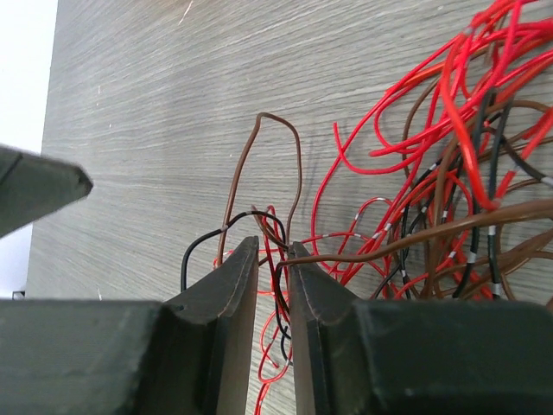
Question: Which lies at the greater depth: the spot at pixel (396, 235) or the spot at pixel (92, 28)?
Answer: spot at pixel (92, 28)

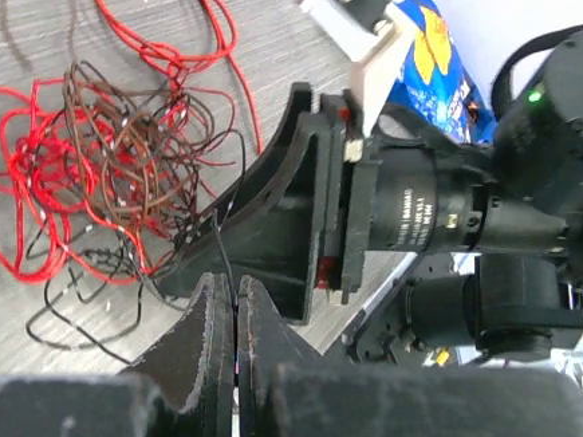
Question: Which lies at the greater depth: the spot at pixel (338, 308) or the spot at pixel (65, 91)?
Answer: spot at pixel (338, 308)

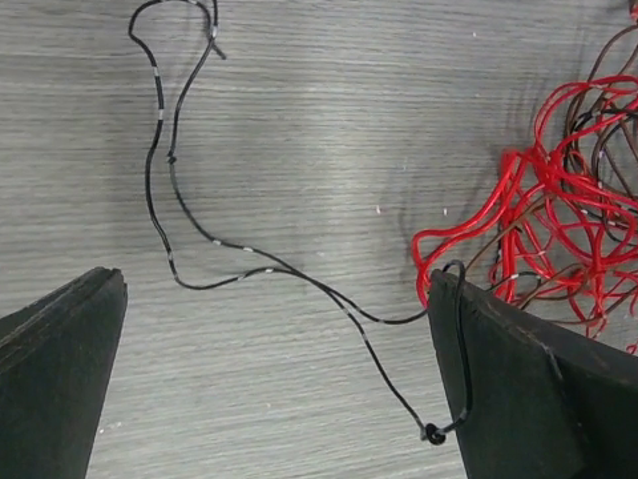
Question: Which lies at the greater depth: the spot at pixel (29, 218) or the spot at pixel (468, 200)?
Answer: spot at pixel (468, 200)

